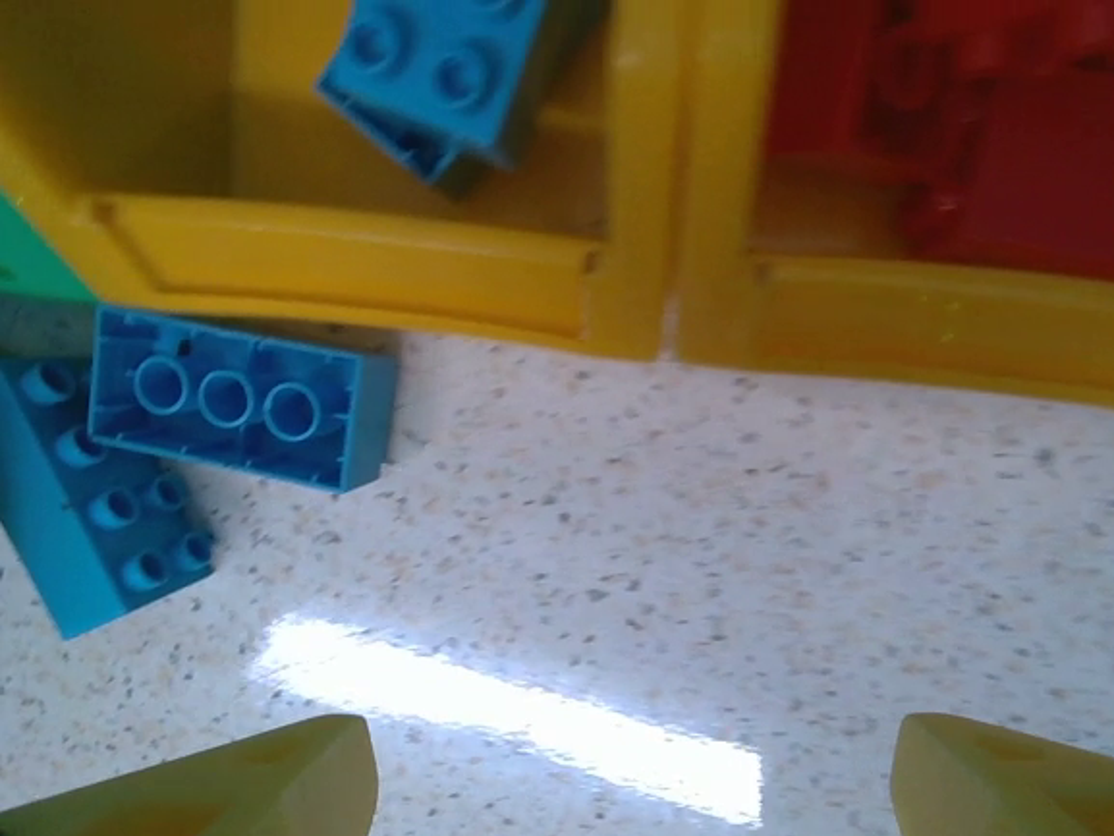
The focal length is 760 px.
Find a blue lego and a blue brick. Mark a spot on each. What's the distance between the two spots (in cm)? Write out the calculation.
Blue lego: pixel (97, 520), depth ≈ 17.2 cm
Blue brick: pixel (460, 68), depth ≈ 12.8 cm
Difference across the image ≈ 12.3 cm
Depth difference = 17.2 - 12.8 = 4.4 cm
Distance = √(difference across the image² + depth difference²) = √(12.3² + 4.4²) = 13.1 cm
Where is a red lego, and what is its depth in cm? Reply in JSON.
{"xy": [1078, 172], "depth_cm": 12.9}
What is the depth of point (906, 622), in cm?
18.3
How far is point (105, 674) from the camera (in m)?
0.210
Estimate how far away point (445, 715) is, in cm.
20.1
